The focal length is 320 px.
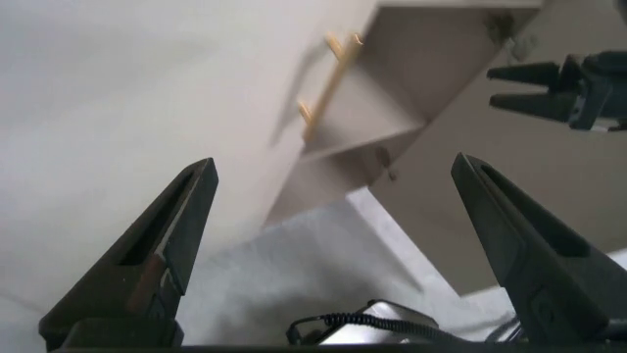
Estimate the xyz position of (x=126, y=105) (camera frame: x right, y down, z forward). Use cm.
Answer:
(-10.8, -4.4, 18.5)

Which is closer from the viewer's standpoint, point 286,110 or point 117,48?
point 117,48

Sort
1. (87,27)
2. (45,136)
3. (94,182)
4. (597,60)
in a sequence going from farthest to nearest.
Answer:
1. (597,60)
2. (94,182)
3. (45,136)
4. (87,27)

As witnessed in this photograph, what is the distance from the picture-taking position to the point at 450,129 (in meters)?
0.67

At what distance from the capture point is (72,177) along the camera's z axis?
0.22 metres

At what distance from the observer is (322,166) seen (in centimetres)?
88.1

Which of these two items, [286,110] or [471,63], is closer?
[286,110]

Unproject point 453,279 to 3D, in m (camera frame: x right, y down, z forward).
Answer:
(0.369, 0.261, 0.837)

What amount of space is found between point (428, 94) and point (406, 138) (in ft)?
0.39

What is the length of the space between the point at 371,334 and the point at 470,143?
0.42 m

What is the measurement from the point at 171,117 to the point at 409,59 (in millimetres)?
611

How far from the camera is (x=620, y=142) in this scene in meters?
0.47

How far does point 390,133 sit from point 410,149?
0.467 feet

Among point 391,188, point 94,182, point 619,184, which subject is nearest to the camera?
point 94,182

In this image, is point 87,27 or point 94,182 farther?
point 94,182

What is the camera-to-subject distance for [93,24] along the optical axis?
5.32 inches

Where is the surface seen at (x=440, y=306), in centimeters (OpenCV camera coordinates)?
(38.9, 38.2, 96.9)

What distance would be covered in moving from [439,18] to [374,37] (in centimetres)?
16.4

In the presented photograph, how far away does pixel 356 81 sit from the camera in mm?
683

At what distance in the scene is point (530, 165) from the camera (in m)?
0.58

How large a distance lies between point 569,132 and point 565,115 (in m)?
0.27

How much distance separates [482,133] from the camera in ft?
2.04

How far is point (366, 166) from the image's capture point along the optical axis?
909mm
